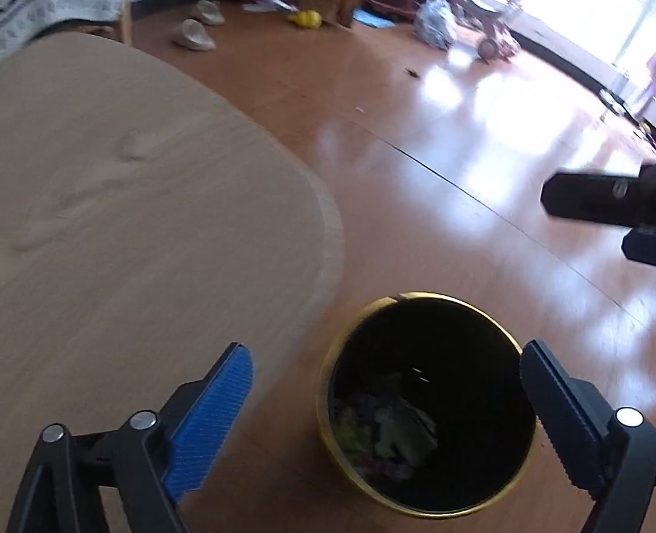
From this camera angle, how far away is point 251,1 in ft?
5.326

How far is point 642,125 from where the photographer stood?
6.119 ft

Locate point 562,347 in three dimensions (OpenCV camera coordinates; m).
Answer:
(0.546, 0.203, 0.710)

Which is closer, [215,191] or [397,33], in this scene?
[215,191]

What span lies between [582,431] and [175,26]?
73.99 inches

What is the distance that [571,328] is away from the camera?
2.447 ft

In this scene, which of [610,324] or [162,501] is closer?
[162,501]

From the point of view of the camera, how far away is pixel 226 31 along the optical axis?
1317mm

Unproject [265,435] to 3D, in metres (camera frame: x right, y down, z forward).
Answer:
(-0.107, 0.268, 0.526)

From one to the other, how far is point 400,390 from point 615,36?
3.117m

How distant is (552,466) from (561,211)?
697mm

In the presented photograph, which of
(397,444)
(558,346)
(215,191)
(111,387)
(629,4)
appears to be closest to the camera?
(111,387)

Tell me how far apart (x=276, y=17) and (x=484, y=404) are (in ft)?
6.107

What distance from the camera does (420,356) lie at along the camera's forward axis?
0.499 meters

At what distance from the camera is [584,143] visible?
1.412 metres

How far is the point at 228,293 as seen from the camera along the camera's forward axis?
0.502 feet

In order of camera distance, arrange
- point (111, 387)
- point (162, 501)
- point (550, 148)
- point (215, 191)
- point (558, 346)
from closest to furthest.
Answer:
point (162, 501) → point (111, 387) → point (215, 191) → point (558, 346) → point (550, 148)

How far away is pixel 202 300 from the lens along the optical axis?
149mm

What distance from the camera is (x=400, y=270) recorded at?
2.480 feet

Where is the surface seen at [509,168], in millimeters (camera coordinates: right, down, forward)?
(609, -331, 1081)

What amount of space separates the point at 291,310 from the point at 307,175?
0.087 meters

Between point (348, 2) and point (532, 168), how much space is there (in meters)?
1.204

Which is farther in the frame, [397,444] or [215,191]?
[397,444]
